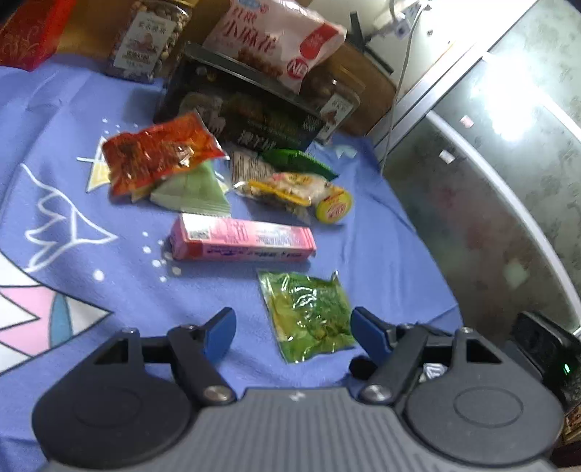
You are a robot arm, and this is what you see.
<question>Between the black box at (236,109) and the blue cloth at (91,203), what's closest to the camera?</question>
<answer>The blue cloth sits closer.</answer>
<question>Between the yellow round tin at (334,207) and the pink box at (242,238), what's closest to the camera?</question>
<answer>The pink box sits closer.</answer>
<question>Between the nut jar at (145,40) and the red packet at (160,153), what's closest to the camera?</question>
<answer>The red packet sits closer.</answer>
<question>Between the grey cabinet at (501,163) and the pink-white bag at (280,40), what's closest to the camera?</question>
<answer>The pink-white bag sits closer.</answer>
<question>Width across the pink box at (242,238), please. (Unit: metres)</question>
<answer>Close to 0.029m.</answer>
<question>What's the depth to the pale green packet at (193,192) (metres)?</question>
<answer>The camera is 0.185m from the pale green packet at (193,192).</answer>
